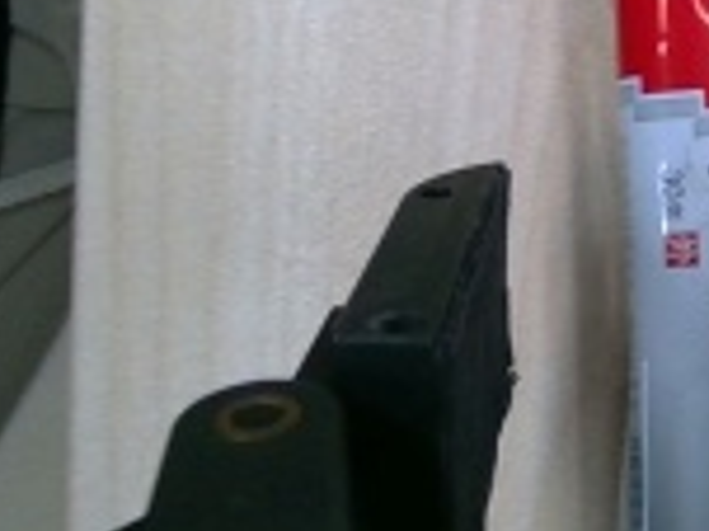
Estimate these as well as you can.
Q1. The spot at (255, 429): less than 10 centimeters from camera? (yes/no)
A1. Yes.

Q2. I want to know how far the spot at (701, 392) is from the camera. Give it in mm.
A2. Close to 108 millimeters.

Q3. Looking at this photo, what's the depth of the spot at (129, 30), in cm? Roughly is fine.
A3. Roughly 14 centimeters from the viewpoint.

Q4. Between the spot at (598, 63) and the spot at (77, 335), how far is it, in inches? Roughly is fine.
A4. Straight line: 3 inches.

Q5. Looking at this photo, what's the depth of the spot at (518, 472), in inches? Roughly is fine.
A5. Maybe 5 inches.

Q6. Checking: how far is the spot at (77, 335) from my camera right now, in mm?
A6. 145 millimeters, roughly.

